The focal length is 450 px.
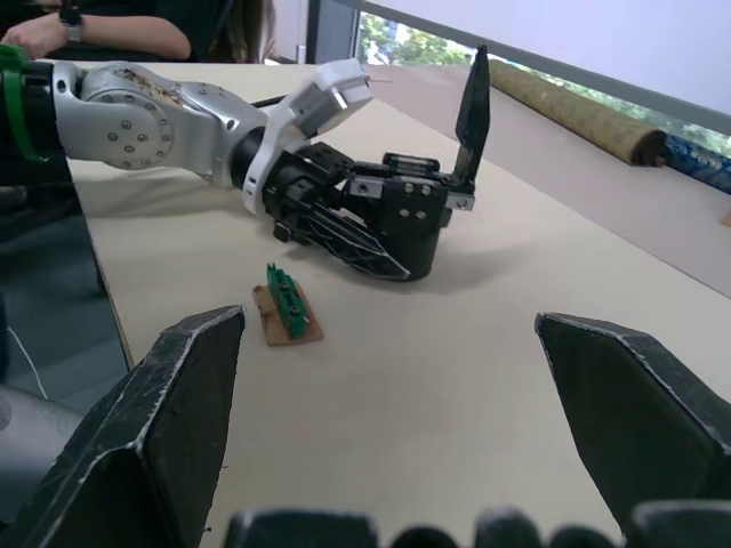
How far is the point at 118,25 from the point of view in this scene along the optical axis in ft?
3.016

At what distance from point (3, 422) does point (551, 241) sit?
426 millimetres

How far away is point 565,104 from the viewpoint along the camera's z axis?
1.901 ft

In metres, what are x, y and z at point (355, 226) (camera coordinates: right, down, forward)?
(-0.006, -0.029, 0.275)

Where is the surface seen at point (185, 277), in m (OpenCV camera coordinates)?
(-0.106, 0.002, 0.262)

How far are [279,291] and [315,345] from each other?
3.7 cm

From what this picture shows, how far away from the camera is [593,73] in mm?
764

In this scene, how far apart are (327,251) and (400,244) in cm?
5.9

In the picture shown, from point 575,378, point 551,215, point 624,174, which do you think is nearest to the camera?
point 575,378

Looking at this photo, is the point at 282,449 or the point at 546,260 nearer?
the point at 282,449

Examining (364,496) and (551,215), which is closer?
(364,496)

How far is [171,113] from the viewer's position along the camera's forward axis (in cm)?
27.9

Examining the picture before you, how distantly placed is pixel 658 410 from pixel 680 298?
308 mm

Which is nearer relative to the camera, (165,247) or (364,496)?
(364,496)

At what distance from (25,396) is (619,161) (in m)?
0.662

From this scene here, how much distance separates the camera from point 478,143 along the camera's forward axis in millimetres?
248

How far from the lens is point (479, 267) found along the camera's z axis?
31.1 cm

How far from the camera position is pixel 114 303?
9.38 inches

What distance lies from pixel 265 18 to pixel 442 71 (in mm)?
707

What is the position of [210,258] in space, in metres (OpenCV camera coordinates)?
(-0.097, -0.010, 0.279)

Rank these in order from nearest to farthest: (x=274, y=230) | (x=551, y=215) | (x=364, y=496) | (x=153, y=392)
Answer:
(x=153, y=392)
(x=364, y=496)
(x=274, y=230)
(x=551, y=215)

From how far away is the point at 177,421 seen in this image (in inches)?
2.60

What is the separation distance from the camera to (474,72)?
233 millimetres
